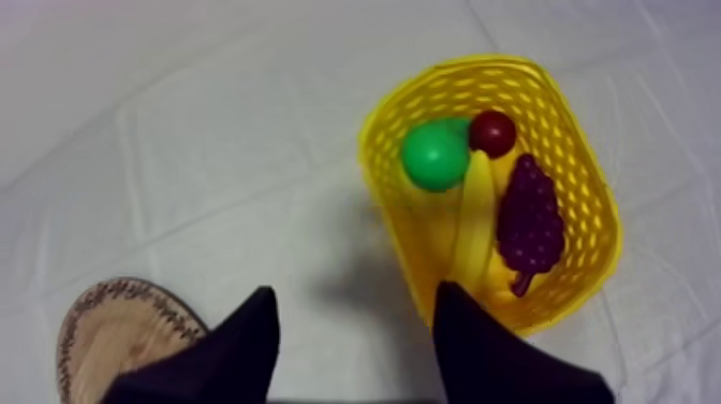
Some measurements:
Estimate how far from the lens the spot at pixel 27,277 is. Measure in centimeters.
46.6 cm
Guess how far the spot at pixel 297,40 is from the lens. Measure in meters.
0.464 m
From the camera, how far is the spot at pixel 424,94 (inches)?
13.8 in
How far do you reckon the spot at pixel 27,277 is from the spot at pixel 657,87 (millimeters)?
903 mm
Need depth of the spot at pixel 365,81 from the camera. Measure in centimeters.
44.4 cm
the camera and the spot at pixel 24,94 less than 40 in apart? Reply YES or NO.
YES
